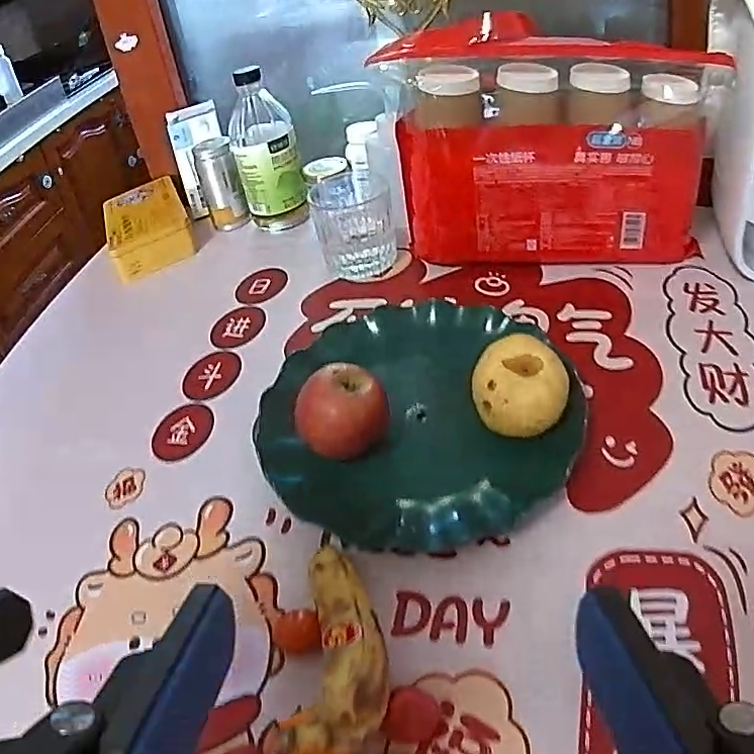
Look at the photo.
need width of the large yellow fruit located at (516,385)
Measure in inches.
~2.6in
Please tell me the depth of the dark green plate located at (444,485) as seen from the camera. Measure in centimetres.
~41.9cm
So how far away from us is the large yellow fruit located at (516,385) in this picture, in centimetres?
~40.3cm
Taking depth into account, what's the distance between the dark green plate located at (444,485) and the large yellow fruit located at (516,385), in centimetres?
~8.4cm
